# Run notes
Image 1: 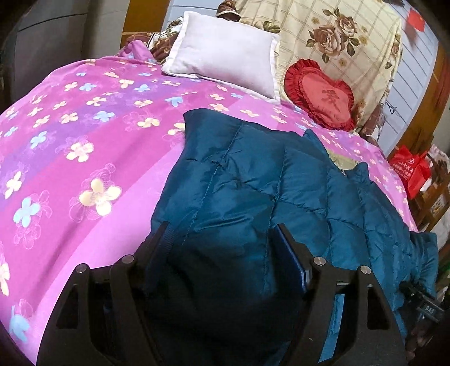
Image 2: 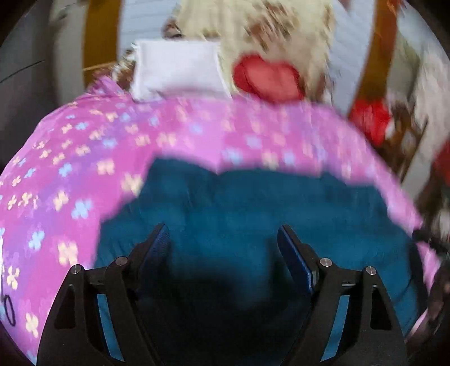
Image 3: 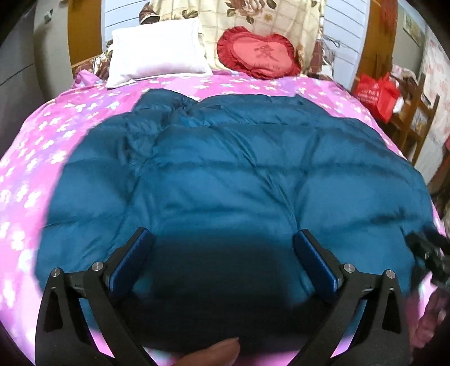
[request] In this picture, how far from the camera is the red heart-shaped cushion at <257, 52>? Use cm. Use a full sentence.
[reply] The red heart-shaped cushion at <257, 52> sits 70.3 cm from the camera.
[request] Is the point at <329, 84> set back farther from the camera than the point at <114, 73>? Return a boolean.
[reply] true
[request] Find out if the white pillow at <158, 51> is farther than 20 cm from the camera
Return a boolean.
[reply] true
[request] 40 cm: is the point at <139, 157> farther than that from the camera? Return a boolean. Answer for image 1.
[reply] false
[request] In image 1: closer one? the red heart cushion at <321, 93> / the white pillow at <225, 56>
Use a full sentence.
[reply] Looking at the red heart cushion at <321, 93> and the white pillow at <225, 56>, what sits nearer the lens is the white pillow.
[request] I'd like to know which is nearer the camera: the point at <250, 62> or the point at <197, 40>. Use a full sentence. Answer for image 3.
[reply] In the depth comparison of the point at <250, 62> and the point at <197, 40>, the closer one is the point at <197, 40>.
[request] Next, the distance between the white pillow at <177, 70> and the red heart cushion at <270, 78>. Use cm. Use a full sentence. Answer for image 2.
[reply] Between the white pillow at <177, 70> and the red heart cushion at <270, 78>, the distance is 52.5 cm.
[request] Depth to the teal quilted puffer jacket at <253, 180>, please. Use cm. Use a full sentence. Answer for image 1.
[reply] The distance between the lens and the teal quilted puffer jacket at <253, 180> is 15.6 cm.
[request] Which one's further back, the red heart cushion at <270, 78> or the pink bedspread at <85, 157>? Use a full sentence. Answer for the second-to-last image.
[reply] Between the red heart cushion at <270, 78> and the pink bedspread at <85, 157>, the object deeper in the scene is the red heart cushion.
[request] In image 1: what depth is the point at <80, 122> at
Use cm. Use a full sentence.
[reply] The camera is separated from the point at <80, 122> by 18.7 cm.
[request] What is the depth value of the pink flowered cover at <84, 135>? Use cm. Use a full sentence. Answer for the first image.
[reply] The distance from the camera to the pink flowered cover at <84, 135> is 17.2 cm.
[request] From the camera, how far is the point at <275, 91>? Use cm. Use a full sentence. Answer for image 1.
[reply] The camera depth at the point at <275, 91> is 55.5 cm.
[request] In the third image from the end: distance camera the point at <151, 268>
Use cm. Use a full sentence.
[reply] In camera coordinates, the point at <151, 268> has a depth of 7.1 cm.
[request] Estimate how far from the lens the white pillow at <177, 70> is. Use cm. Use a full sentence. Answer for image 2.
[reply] Looking through the camera, the white pillow at <177, 70> is about 57.9 cm away.
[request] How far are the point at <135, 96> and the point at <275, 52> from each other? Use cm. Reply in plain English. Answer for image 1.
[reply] Straight-line distance, the point at <135, 96> to the point at <275, 52>: 64.3 cm.
